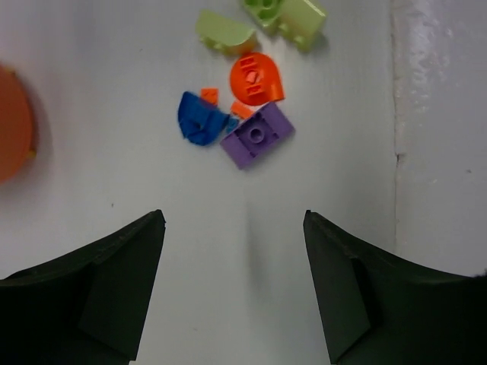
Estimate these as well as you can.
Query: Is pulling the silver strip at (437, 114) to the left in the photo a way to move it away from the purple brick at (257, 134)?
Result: No.
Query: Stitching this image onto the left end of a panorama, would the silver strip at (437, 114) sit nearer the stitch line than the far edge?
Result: Yes.
